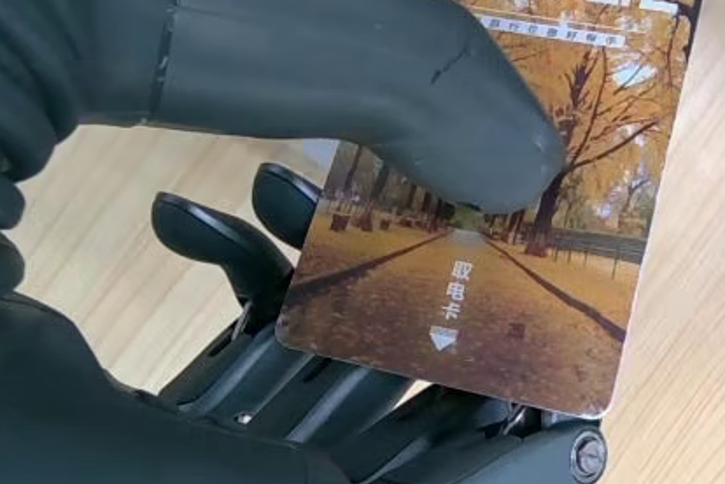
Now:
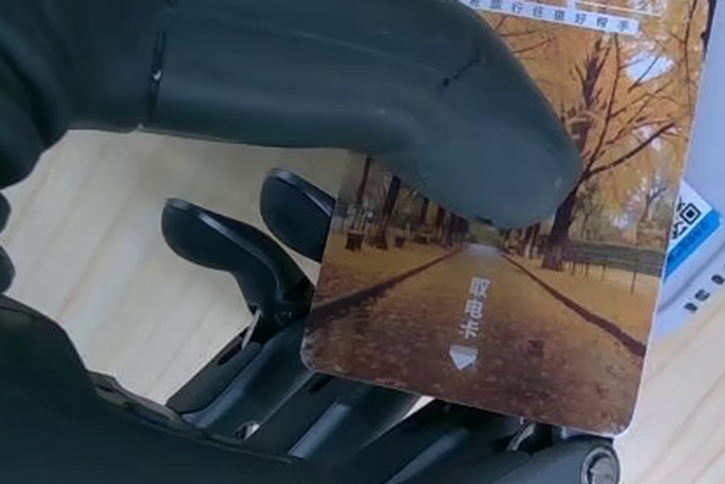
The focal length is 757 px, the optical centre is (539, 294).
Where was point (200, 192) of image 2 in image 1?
hidden
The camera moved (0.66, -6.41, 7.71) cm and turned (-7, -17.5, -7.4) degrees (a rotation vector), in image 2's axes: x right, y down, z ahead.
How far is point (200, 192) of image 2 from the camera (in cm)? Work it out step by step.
Match in image 1: hidden, so can't triangulate
Estimated depth ≈ 18.7 cm
